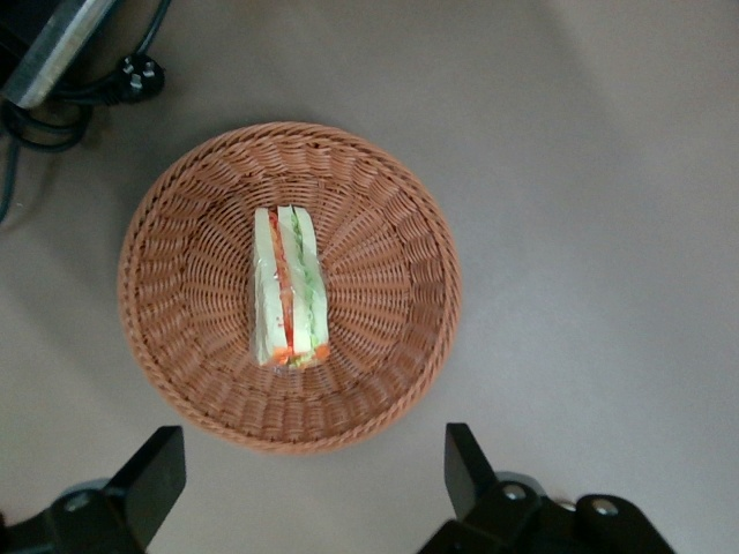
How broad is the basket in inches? 11.4 in.
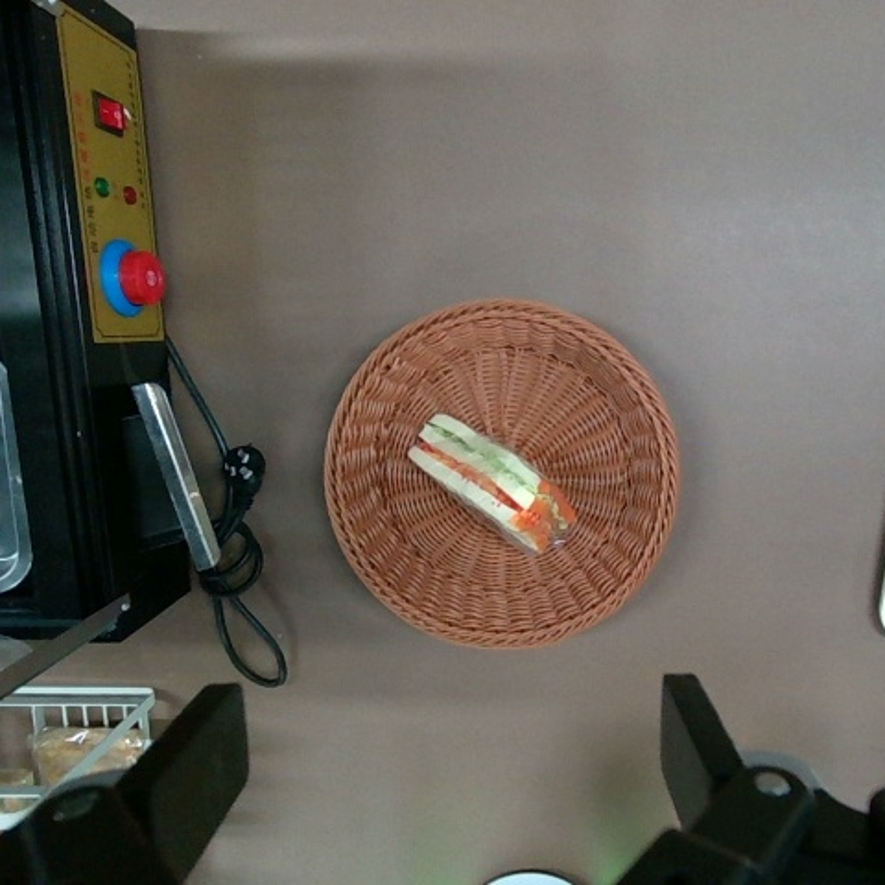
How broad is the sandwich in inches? 2.0 in.
